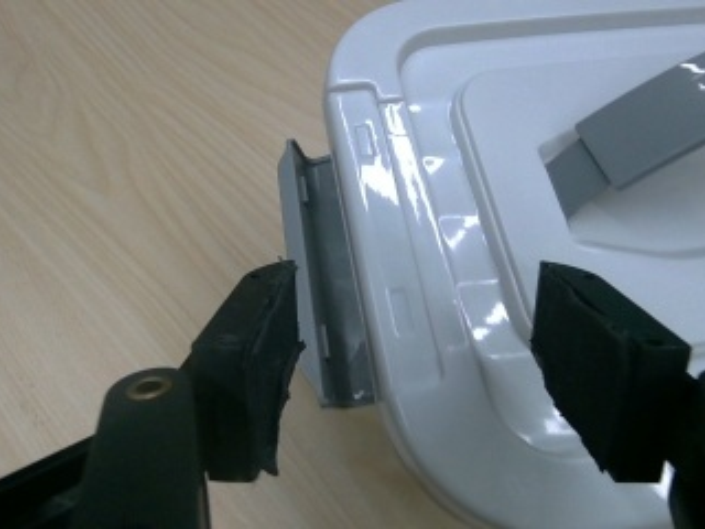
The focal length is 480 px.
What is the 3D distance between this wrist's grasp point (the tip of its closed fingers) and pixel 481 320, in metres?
0.028

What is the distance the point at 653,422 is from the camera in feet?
0.229

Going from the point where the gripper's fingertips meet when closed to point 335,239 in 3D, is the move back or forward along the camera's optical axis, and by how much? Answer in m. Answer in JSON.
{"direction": "forward", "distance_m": 0.051}

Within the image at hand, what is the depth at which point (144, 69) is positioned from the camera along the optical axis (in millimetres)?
323

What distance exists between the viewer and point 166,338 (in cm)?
25.0

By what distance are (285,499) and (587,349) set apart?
0.184m

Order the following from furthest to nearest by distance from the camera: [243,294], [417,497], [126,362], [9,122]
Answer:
[9,122], [126,362], [417,497], [243,294]

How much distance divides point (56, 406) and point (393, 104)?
211mm

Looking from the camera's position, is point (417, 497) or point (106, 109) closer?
point (417, 497)

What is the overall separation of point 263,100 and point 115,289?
149 mm

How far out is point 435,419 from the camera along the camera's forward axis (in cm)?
10.1

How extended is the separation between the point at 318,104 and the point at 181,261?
0.134m

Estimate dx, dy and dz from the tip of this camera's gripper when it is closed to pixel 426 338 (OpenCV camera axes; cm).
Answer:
(0.3, 1.1, 0.2)

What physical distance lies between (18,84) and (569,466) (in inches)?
14.64

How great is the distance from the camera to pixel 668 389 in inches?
2.66

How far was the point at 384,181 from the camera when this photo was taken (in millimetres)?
144

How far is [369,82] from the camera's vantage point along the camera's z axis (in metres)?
0.165

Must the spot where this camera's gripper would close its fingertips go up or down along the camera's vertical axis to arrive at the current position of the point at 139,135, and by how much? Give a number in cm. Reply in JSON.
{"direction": "up", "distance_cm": 8.6}

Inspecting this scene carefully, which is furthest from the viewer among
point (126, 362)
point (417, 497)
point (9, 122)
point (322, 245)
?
point (9, 122)

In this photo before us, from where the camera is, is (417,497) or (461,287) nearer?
(461,287)

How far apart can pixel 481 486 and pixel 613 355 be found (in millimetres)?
40

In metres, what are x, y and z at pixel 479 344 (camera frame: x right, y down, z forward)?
(0.033, 0.021, 0.121)

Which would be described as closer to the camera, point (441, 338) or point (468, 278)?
point (441, 338)

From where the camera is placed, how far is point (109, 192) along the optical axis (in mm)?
283

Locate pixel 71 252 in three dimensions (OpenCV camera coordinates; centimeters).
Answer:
(-15.3, -0.7, 26.8)

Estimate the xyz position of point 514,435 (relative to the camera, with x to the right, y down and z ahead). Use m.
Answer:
(0.035, 0.036, 0.100)

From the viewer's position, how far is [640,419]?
0.070 meters
